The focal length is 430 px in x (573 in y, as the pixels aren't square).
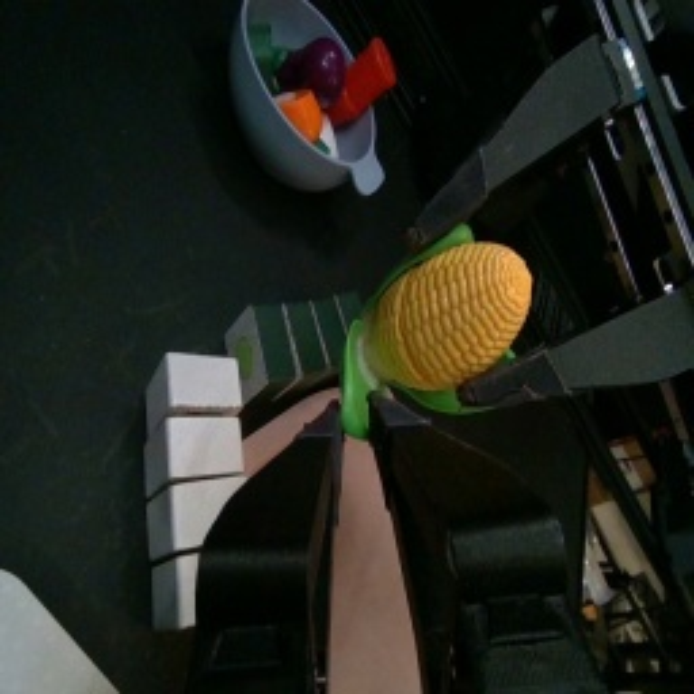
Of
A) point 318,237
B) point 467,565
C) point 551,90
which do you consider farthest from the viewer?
point 318,237

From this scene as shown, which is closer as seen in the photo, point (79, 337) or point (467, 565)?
point (467, 565)

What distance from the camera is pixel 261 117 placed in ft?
0.92

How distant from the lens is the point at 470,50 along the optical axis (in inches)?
23.51

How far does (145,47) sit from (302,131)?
0.369 feet

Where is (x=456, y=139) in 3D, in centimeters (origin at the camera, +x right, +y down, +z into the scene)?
(12.4, -18.2, 48.7)

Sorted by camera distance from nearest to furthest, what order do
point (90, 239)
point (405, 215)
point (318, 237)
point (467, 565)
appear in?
point (467, 565), point (90, 239), point (318, 237), point (405, 215)

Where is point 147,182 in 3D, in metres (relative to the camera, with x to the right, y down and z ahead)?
(-0.121, -0.076, 0.255)

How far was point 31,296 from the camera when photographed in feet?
0.66

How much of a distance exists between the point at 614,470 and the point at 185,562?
0.59 m

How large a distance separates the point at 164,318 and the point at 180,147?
0.09 meters

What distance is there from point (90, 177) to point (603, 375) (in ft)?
0.87

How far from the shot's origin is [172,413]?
7.55 inches

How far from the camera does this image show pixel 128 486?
20.5 cm

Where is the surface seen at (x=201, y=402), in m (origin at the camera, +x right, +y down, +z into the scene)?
(-0.067, 0.018, 0.195)

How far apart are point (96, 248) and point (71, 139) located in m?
0.05

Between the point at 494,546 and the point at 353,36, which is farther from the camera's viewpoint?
the point at 353,36

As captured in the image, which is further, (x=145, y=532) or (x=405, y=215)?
(x=405, y=215)

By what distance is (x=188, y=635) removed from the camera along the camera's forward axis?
203 mm

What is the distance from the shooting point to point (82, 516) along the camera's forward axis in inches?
7.50

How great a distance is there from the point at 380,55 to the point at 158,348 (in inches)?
9.05

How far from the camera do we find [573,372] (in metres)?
0.17

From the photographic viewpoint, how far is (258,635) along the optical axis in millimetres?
69
